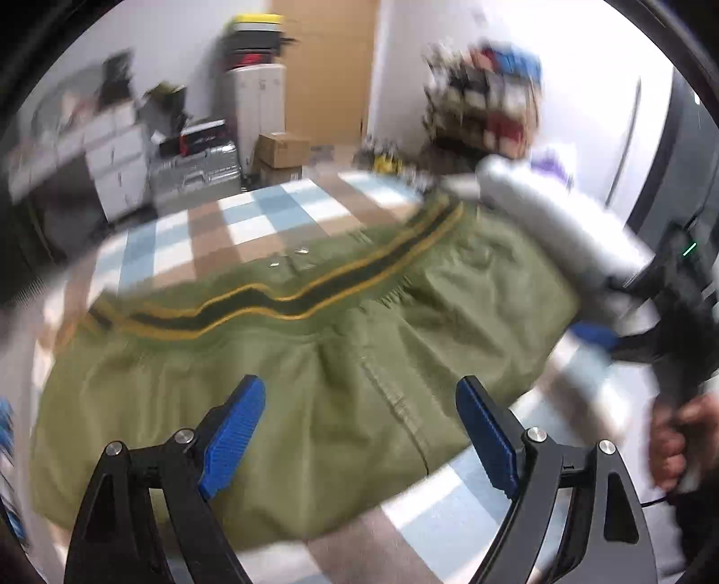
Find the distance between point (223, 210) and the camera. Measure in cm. That's 37.7 cm.
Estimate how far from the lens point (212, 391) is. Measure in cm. It's roughly 17.8 cm from the lens.
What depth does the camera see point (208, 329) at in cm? I'd estimate 21.6 cm.
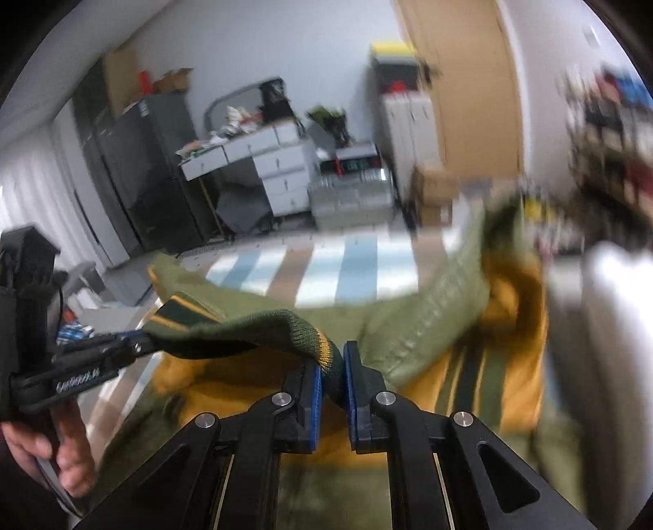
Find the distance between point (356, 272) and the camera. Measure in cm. That's 39.0 cm.
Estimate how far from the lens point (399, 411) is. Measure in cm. It's roughly 6.5 cm from the lens.
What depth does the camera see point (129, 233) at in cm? I'd estimate 186.0 cm.
